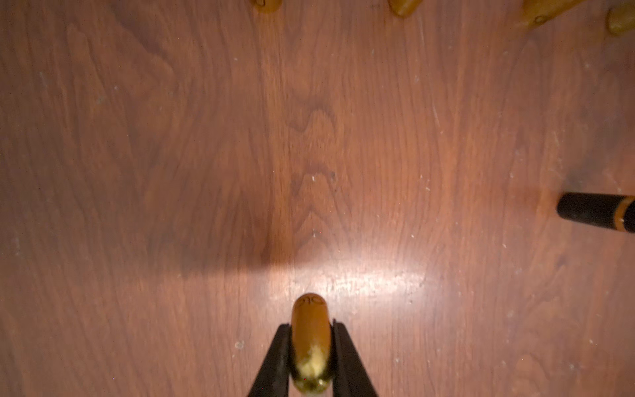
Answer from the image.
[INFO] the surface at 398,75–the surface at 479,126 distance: 0.062 m
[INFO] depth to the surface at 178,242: 0.131 m
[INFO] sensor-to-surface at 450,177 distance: 0.145 m
